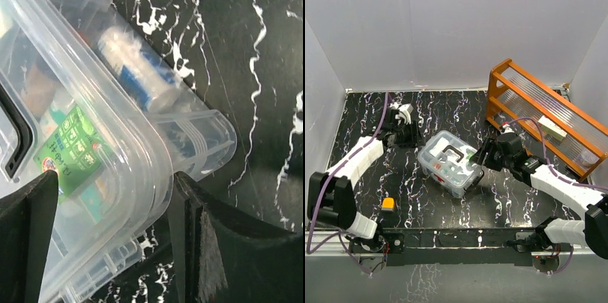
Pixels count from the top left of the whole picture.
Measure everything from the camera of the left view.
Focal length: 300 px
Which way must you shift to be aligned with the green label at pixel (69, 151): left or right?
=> From the hand's current position, the green label at pixel (69, 151) is to the left.
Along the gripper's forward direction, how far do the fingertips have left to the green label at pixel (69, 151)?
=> In the gripper's forward direction, the gap from the tips to the green label at pixel (69, 151) measures 1.3 centimeters.
